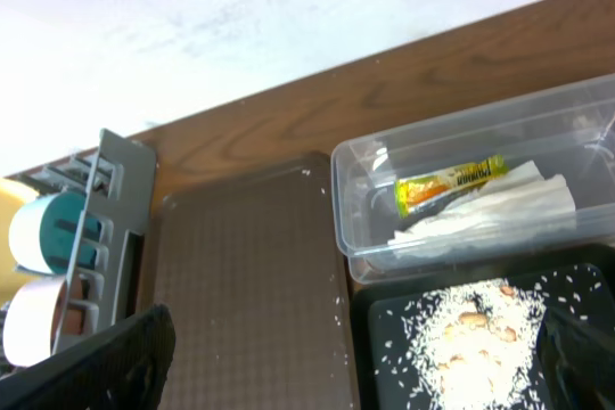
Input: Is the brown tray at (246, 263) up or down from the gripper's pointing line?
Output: down
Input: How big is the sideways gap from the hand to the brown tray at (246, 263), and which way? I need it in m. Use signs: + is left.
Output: +0.142
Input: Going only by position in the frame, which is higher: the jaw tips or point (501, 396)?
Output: the jaw tips
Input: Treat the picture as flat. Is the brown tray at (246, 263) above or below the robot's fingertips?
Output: above
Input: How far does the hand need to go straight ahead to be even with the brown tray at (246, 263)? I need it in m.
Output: 0.343
